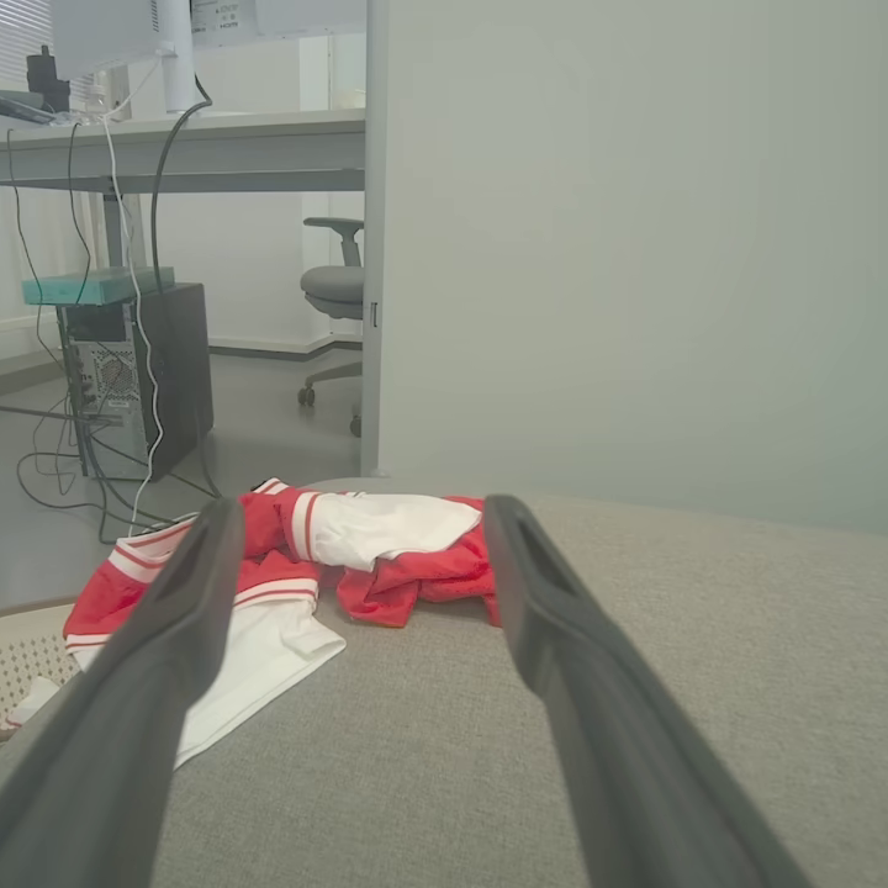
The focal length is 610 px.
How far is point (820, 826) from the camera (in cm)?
24.0
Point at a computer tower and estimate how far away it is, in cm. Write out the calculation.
Location: (102, 341)
Opposite edges: (129, 300), (157, 478)
Size in the image = sqrt((157 - 129)**2 + (478 - 300)**2) = 180 px
Actual size ~ 45.0 cm
Distance from the camera = focal length * actual size / size in the image = 610 * 45.0 / 180 = 152.5 cm
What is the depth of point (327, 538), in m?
0.390
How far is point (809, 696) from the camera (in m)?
0.303
